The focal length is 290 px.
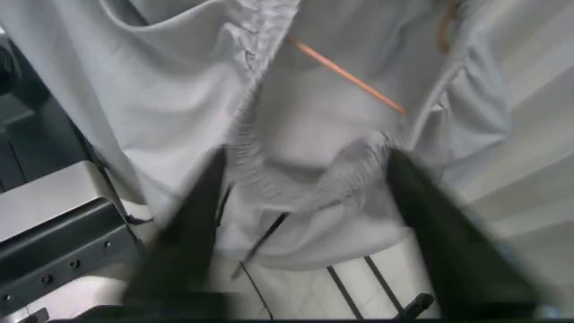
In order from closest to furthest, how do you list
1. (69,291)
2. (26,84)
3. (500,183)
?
(69,291), (26,84), (500,183)

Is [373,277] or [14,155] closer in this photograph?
[14,155]

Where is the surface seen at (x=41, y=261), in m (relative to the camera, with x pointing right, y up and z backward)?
(-0.235, -0.097, -0.274)

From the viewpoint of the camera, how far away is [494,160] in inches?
40.75

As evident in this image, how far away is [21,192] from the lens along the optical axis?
11.78 inches

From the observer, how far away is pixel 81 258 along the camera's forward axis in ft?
0.93

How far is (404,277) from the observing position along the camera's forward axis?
101.4cm

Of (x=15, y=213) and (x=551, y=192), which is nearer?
(x=15, y=213)

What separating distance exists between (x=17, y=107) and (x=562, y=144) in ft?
4.07

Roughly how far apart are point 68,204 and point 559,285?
4.757 ft

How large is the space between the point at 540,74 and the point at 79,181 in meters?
1.13

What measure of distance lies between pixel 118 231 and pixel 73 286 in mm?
62

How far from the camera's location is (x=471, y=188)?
1.11 metres

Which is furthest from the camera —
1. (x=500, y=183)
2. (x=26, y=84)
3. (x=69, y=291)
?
(x=500, y=183)

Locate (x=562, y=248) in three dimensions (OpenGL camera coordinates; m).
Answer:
(0.939, -0.293, -0.955)

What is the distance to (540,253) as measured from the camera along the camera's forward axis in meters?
1.03

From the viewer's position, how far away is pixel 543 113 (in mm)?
853

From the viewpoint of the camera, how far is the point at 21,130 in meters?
0.33

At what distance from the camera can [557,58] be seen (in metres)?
0.78

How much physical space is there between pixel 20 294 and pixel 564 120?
1222mm

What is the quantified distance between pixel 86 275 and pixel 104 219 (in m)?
0.06

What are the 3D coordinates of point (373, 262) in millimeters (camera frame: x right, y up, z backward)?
(314, -357, -1015)

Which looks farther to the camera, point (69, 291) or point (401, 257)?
point (401, 257)
